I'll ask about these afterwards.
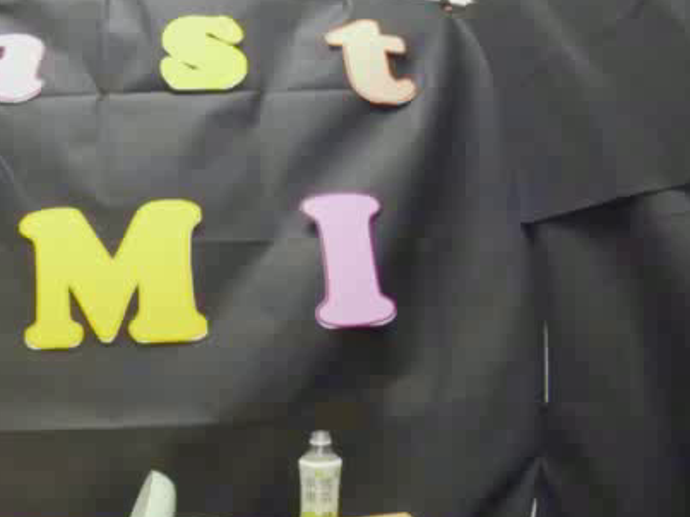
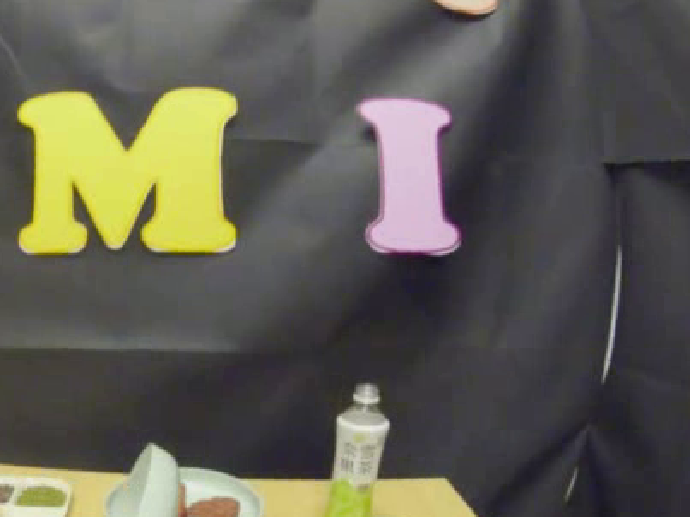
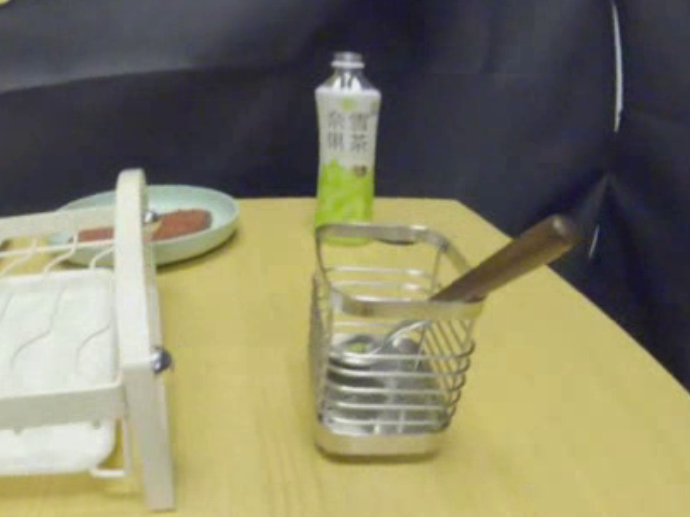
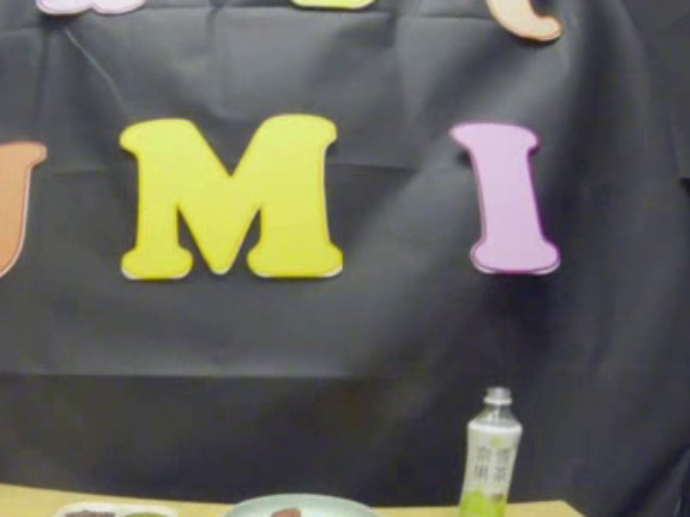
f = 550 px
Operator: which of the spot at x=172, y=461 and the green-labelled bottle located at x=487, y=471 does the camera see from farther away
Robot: the spot at x=172, y=461
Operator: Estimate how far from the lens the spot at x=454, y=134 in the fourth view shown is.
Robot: 36.9in
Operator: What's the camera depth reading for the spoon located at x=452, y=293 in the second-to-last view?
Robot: 9.2in
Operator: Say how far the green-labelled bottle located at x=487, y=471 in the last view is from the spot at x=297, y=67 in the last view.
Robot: 30.8in
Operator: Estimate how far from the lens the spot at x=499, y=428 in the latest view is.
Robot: 22.1in
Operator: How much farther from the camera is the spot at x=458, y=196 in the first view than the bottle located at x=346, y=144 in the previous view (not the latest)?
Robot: 27.4in
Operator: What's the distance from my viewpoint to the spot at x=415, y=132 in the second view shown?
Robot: 36.2in
